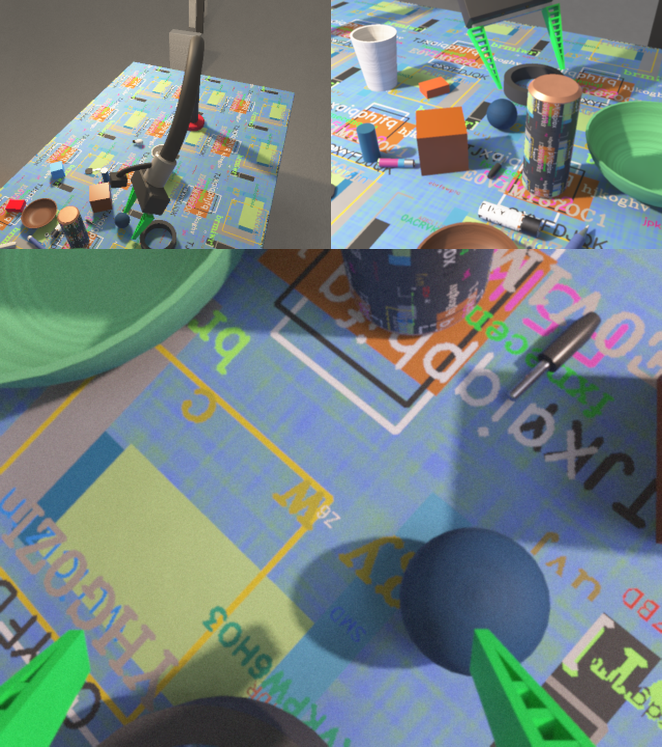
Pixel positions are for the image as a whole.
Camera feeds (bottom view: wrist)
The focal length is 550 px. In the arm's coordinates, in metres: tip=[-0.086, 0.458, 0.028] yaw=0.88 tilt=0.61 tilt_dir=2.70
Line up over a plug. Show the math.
Plug: at (558, 352)
Spot straight below the gripper: (326, 644)
Error right in the picture: about 0.082 m
Error up in the picture: about 0.097 m
Picture right, in the arm's axes = (cos(yaw), sin(yaw)) = (cos(0.88), sin(0.88)) = (0.637, 0.771)
Picture up, in the arm's axes = (-sin(yaw), cos(yaw)) = (-0.771, 0.637)
Move = error right * picture right + error up * picture up = 0.082 * (0.637, 0.771) + 0.097 * (-0.771, 0.637) = (-0.023, 0.125) m
Goal = tip + move = (-0.086, 0.458) + (-0.023, 0.125) = (-0.109, 0.583) m
Distance to move = sqrt((-0.023)^2 + 0.125^2) = 0.127 m
Lined up before the move (within 0.02 m)? 0.127 >= 0.02, so no
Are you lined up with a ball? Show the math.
Ball: at (473, 597)
Spot straight below the gripper: (326, 644)
Error right in the picture: about 0.046 m
Error up in the picture: about 0.013 m
Picture right, in the arm's axes = (cos(yaw), sin(yaw)) = (cos(0.88), sin(0.88)) = (0.637, 0.771)
Picture up, in the arm's axes = (-sin(yaw), cos(yaw)) = (-0.771, 0.637)
Move = error right * picture right + error up * picture up = 0.046 * (0.637, 0.771) + 0.013 * (-0.771, 0.637) = (0.019, 0.044) m
Goal = tip + move = (-0.086, 0.458) + (0.019, 0.044) = (-0.067, 0.502) m
Distance to move = sqrt(0.019^2 + 0.044^2) = 0.048 m
Lined up (within 0.02 m)? 0.048 >= 0.02, so no
